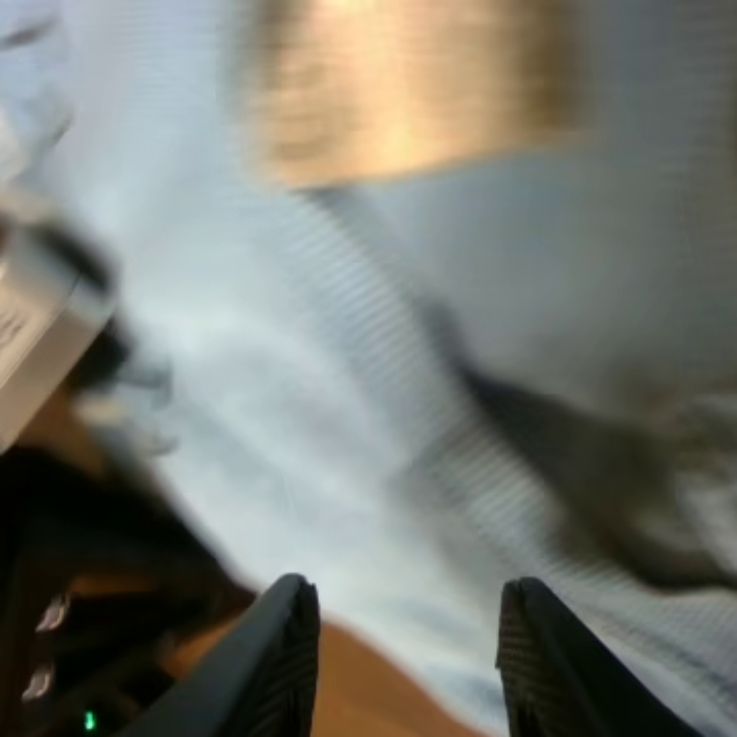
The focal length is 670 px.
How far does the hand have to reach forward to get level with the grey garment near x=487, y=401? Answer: 4.4 cm
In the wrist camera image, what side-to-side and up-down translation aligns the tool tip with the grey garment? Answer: 1.6 cm to the right, 1.1 cm up
